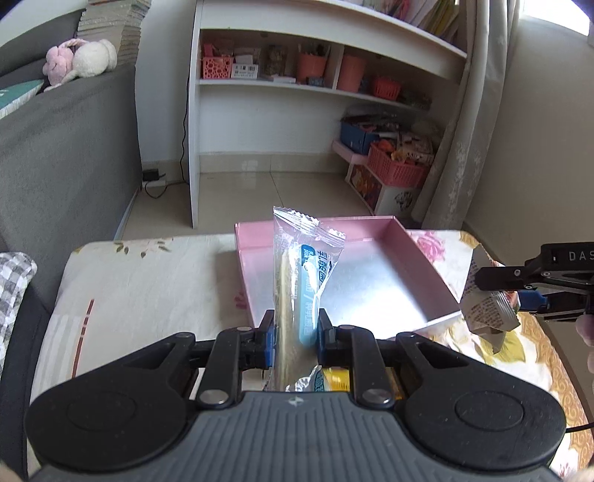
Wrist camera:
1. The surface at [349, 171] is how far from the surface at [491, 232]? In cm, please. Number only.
71
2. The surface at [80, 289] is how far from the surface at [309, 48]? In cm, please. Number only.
104
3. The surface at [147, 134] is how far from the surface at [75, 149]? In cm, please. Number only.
58
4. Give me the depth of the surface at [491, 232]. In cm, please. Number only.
89
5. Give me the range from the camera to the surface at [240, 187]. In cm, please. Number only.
112
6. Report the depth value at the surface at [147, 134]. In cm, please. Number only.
92
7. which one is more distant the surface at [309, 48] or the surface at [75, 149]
surface at [309, 48]
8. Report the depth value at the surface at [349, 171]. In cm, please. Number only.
127
